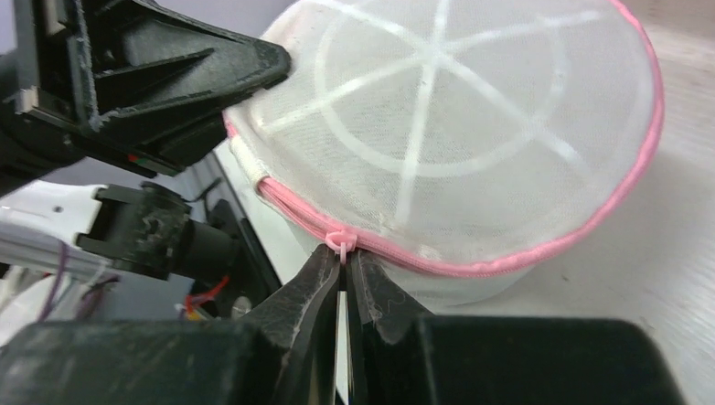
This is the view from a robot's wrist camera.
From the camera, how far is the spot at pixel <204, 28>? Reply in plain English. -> About 0.168 m from the camera.
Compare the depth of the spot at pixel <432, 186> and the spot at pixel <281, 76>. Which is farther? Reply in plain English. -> The spot at pixel <281, 76> is further away.
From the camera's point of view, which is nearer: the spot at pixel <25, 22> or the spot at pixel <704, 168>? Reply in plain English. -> That's the spot at pixel <25, 22>.
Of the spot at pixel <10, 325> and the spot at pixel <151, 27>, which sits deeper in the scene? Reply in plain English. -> the spot at pixel <10, 325>
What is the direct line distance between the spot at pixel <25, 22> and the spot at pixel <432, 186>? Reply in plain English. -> About 0.181 m, straight-line.
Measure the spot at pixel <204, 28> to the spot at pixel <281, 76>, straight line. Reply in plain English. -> They're about 0.043 m apart.
